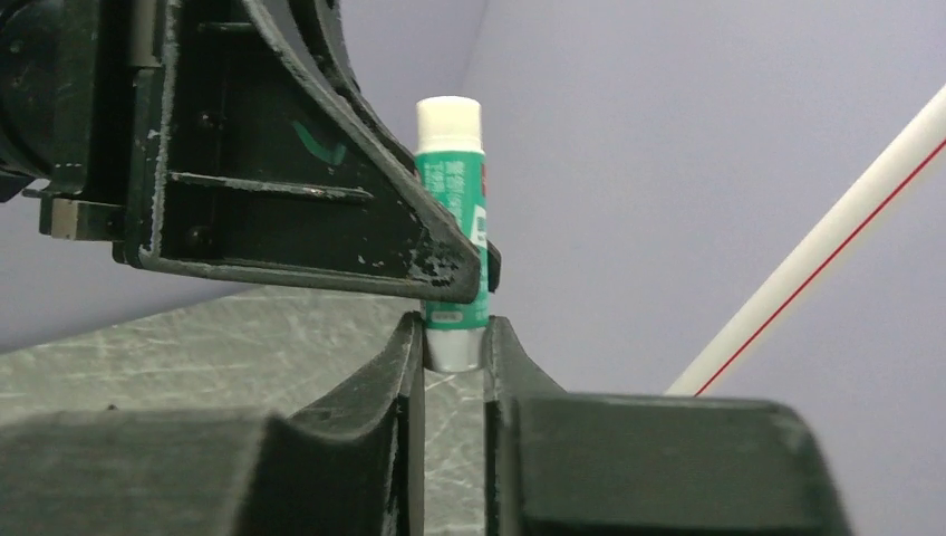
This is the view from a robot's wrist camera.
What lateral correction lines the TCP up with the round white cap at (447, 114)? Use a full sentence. The side-to-side move that centers the gripper on the round white cap at (447, 114) is 0.3cm left.
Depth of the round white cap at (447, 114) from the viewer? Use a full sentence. The distance between the lens and the round white cap at (447, 114) is 12.9cm.
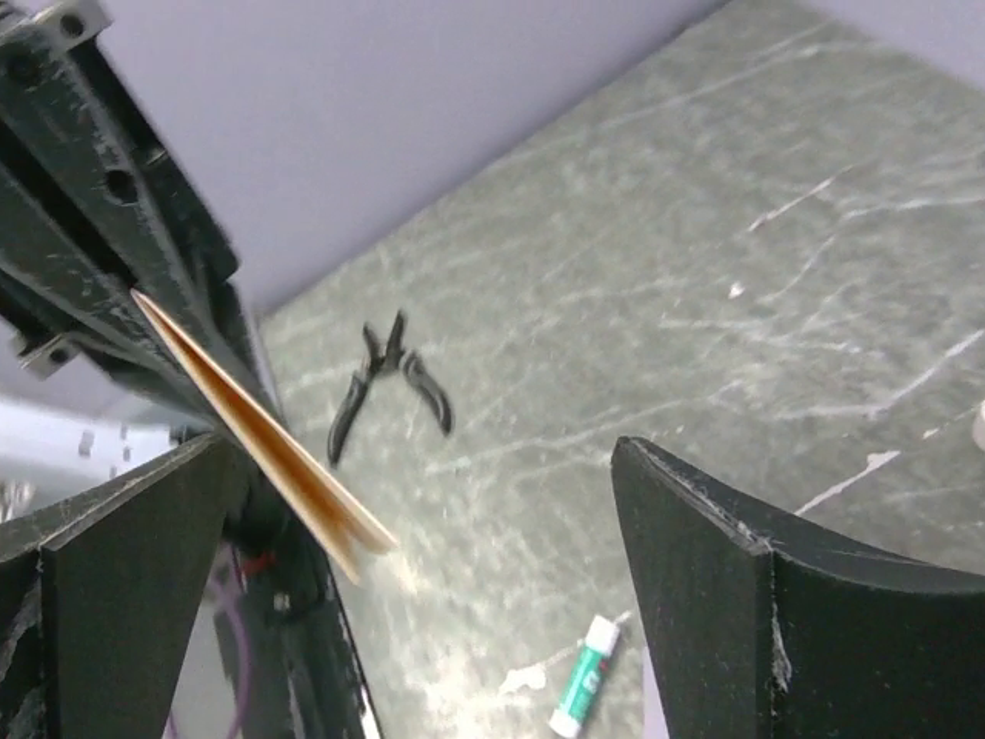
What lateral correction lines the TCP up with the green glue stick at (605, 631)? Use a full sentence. The side-to-side move that centers the gripper on the green glue stick at (605, 631) is 11.6cm right.
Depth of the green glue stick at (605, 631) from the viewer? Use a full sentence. The distance between the lens and the green glue stick at (605, 631) is 46.7cm.
